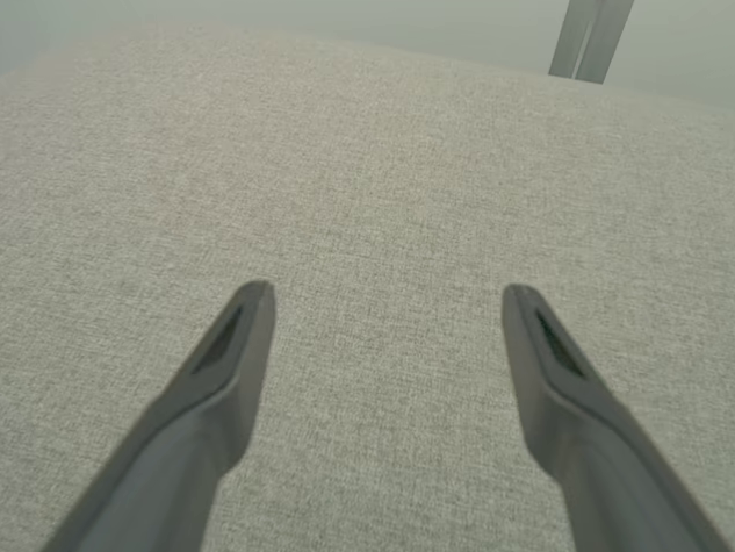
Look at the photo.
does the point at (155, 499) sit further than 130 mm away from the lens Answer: nope
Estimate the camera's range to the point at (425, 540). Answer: Looks like 16.7 cm.
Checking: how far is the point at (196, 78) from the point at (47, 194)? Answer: About 14.4 cm, straight-line.
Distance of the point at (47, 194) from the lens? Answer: 26.3 cm from the camera.
